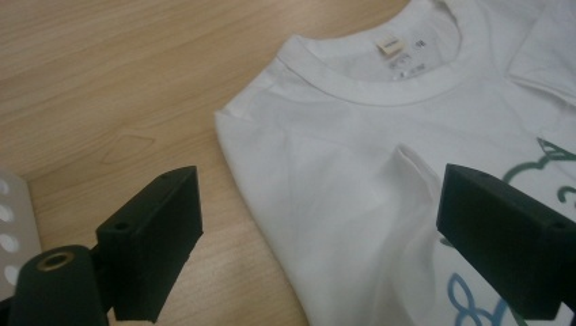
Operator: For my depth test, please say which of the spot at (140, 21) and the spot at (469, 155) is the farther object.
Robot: Of the pair the spot at (140, 21) and the spot at (469, 155), the one farther out is the spot at (140, 21).
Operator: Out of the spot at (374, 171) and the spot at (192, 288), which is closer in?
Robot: Comparing the spot at (374, 171) with the spot at (192, 288), the nearer to the camera is the spot at (192, 288).
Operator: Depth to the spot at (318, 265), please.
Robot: The spot at (318, 265) appears at a camera distance of 14.6 cm.
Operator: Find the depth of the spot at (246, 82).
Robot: Along the camera's viewing axis, the spot at (246, 82) is 19.0 cm out.
